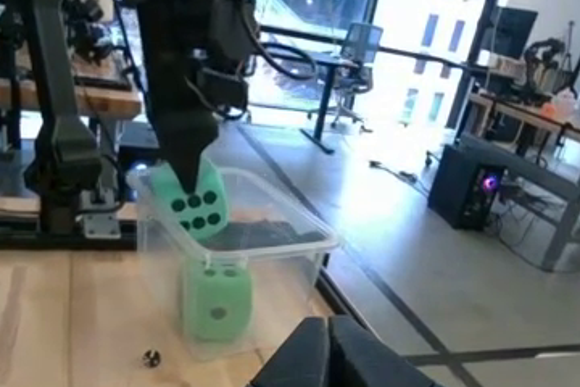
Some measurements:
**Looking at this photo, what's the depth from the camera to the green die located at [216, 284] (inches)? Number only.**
21.6

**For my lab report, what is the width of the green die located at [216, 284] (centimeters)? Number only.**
7.5

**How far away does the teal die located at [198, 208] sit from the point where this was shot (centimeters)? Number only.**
62.4

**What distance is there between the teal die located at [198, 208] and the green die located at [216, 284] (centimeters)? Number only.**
11.8

